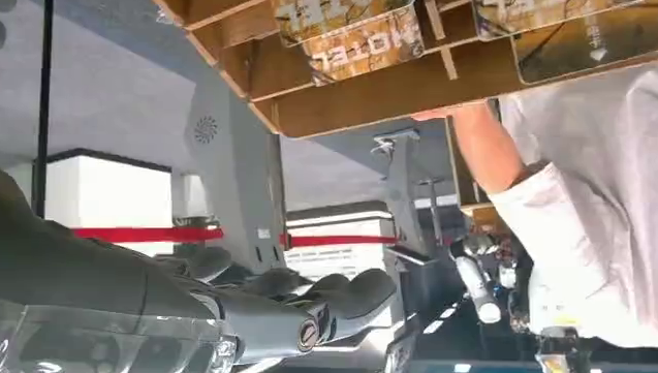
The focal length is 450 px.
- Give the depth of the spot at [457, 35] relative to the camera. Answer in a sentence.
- The depth of the spot at [457, 35] is 189 millimetres.
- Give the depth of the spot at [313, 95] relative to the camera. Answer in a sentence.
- The depth of the spot at [313, 95] is 242 millimetres.
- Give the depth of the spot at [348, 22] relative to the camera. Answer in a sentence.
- The depth of the spot at [348, 22] is 163 millimetres.
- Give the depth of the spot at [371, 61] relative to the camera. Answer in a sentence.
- The depth of the spot at [371, 61] is 201 millimetres.
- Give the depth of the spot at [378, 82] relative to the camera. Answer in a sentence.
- The depth of the spot at [378, 82] is 229 millimetres.
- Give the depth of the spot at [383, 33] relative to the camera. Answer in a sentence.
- The depth of the spot at [383, 33] is 195 millimetres.
